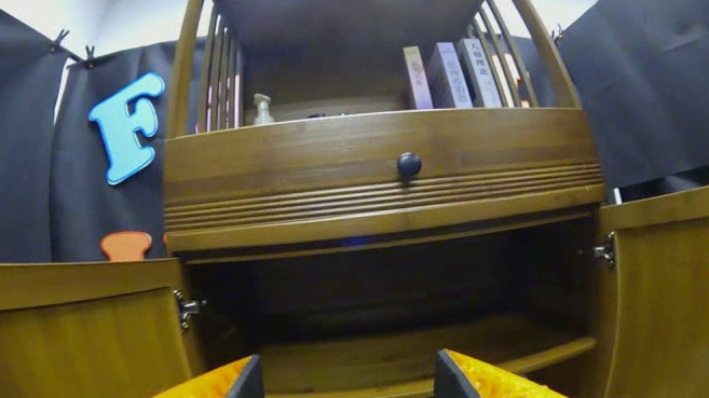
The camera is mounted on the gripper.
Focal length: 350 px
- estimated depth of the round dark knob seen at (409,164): 12.7 inches
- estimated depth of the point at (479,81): 22.0 inches
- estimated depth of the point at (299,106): 27.9 inches
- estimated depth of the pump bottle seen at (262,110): 24.6 inches
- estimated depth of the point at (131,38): 47.2 inches
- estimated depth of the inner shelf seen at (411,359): 17.6 inches
